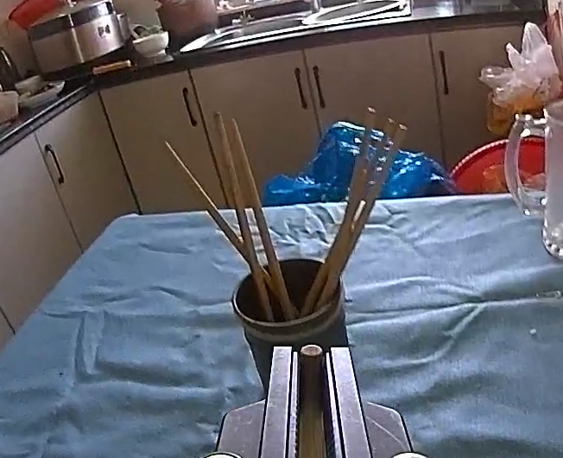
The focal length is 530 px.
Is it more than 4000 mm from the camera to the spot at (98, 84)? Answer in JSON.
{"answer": false}

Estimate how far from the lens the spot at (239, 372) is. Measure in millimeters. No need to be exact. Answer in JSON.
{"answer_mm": 467}

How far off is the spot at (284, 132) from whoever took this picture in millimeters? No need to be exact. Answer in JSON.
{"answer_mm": 1639}

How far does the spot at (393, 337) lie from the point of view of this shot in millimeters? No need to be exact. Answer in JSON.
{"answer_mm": 463}

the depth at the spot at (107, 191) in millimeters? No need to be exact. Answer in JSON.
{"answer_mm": 1758}

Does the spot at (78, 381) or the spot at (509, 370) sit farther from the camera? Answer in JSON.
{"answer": "spot at (78, 381)"}

